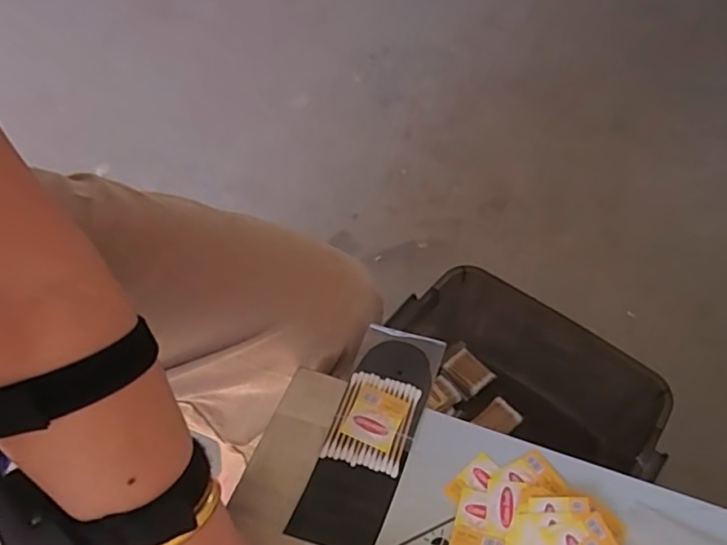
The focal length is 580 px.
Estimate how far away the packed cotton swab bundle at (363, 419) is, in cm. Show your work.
Edges: (379, 377), (353, 466)
Real span ≈ 7.1 cm
Apparent span = √((379 - 353)² + (466 - 377)²) = 93 px
Distance from the camera = focal length · real span / apparent span = 580 · 7.1 / 93 = 44.3 cm
